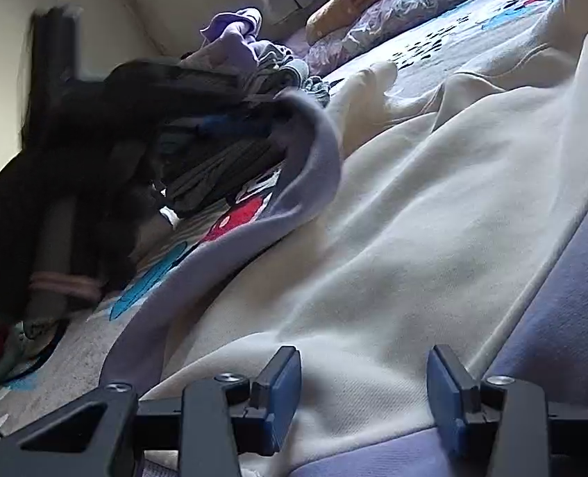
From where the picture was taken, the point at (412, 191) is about 9.7 inches away.
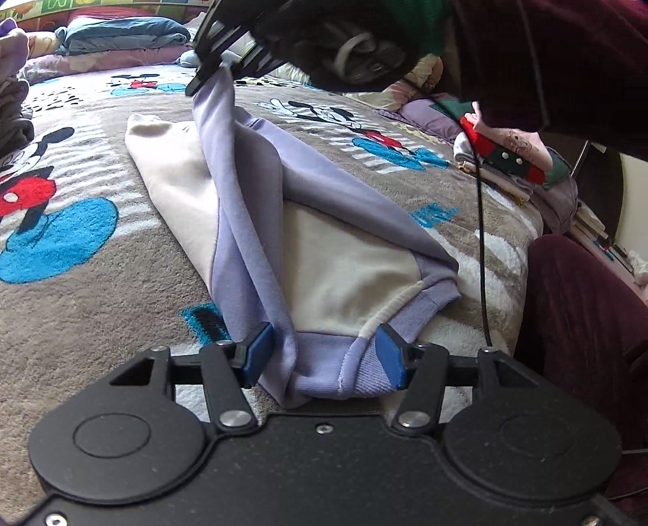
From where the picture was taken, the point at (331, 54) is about 6.8 inches away.
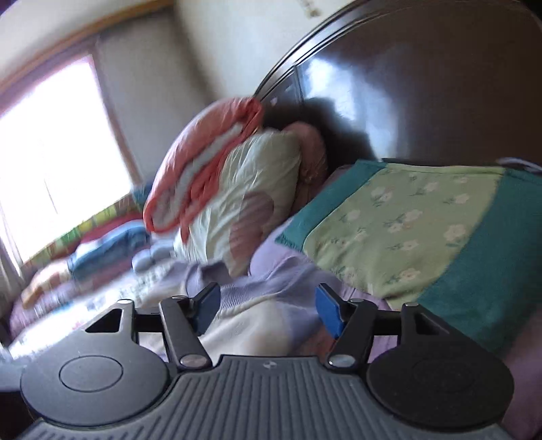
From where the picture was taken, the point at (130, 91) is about 59.3 inches away.
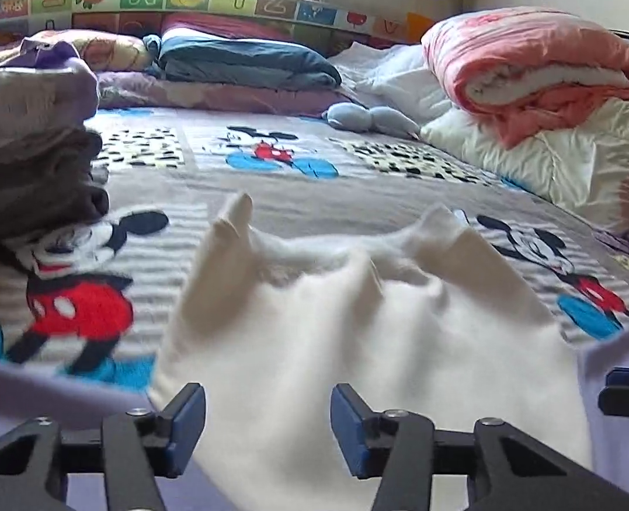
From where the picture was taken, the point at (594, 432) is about 10.0 inches away.
